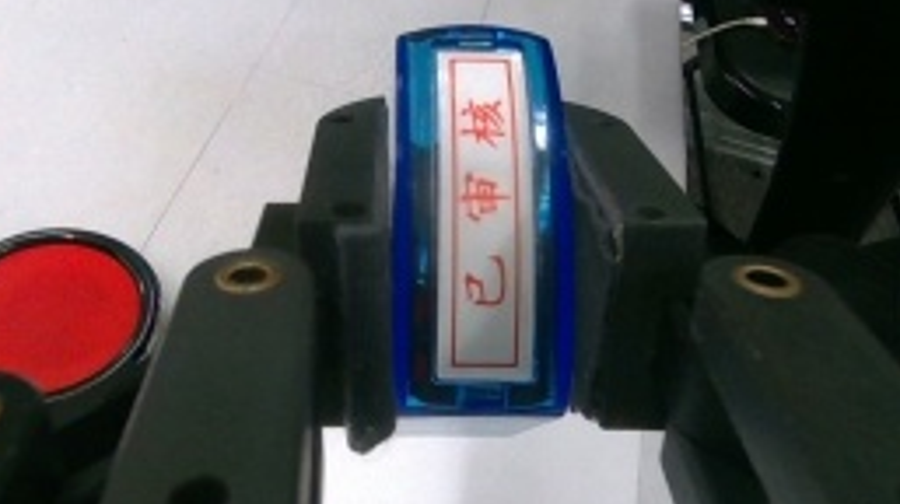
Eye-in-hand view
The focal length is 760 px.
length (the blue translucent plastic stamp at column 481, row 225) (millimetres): 43
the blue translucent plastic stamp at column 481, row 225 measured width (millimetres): 19
